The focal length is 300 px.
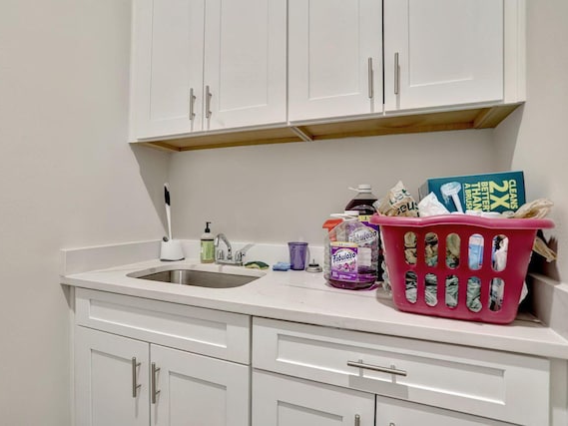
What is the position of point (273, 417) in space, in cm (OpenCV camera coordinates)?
(-3, 57, 83)

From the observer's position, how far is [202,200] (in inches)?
65.0

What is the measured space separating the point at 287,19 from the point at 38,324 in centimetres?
149

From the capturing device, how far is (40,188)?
109 cm

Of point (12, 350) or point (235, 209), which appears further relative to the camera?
point (235, 209)

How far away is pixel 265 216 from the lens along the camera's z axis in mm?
1518

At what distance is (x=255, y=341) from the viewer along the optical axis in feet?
2.81

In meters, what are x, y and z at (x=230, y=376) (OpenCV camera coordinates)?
(-0.16, 0.49, 0.88)

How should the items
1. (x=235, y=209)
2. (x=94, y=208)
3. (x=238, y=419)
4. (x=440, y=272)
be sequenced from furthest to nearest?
1. (x=235, y=209)
2. (x=94, y=208)
3. (x=238, y=419)
4. (x=440, y=272)

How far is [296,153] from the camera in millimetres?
1460

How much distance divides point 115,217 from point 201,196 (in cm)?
44

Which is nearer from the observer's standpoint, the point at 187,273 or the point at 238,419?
the point at 238,419

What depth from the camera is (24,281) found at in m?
1.05

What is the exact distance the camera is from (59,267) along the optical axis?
45.5 inches

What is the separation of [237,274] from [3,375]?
2.87 feet

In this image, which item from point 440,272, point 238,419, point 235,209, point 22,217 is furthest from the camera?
point 235,209

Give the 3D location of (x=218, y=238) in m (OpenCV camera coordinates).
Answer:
(-0.34, 0.13, 1.51)

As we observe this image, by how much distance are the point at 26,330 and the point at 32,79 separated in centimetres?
91

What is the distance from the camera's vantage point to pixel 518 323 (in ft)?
2.36

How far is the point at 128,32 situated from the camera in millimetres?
1430

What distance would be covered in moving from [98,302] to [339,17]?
139 centimetres

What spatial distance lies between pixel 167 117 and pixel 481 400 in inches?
57.6

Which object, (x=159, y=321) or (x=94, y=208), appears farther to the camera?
(x=94, y=208)
